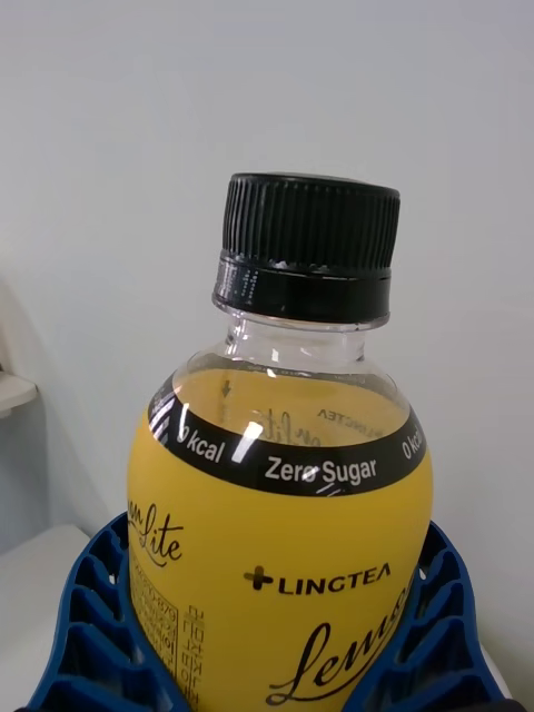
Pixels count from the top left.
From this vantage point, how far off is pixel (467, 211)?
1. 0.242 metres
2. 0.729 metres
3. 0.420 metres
1
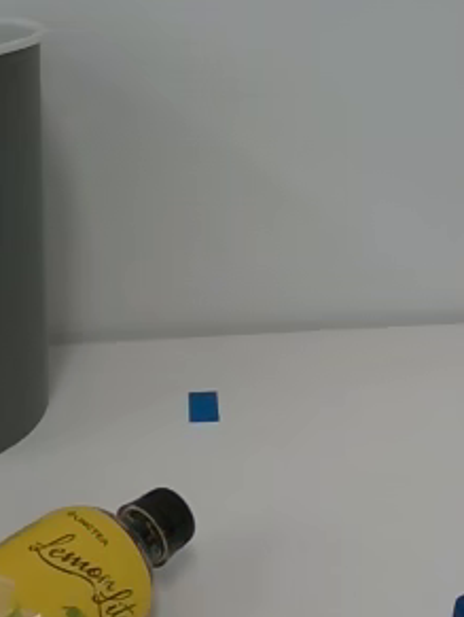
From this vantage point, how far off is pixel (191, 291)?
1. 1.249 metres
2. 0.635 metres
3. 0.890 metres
2
